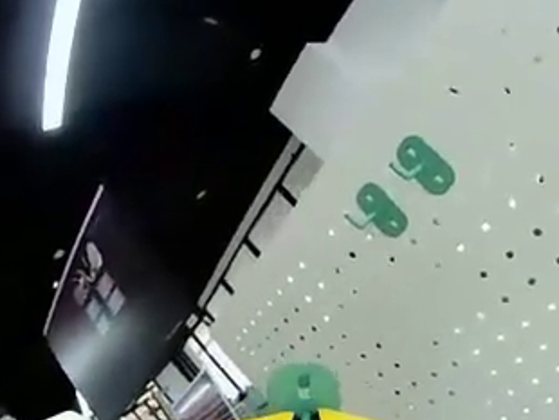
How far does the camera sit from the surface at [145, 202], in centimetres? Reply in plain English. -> Along the camera's viewing axis, the surface at [145, 202] is 338 cm out.
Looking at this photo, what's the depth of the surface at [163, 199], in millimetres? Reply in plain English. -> In this image, the depth of the surface at [163, 199] is roughly 3500 mm.
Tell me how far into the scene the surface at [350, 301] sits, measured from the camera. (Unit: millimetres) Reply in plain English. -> The range from the camera to the surface at [350, 301] is 330 mm.
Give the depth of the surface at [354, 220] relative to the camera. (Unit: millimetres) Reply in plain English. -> The depth of the surface at [354, 220] is 300 mm.
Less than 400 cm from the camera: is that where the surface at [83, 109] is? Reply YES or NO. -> YES
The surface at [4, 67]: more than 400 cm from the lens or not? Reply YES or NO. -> NO
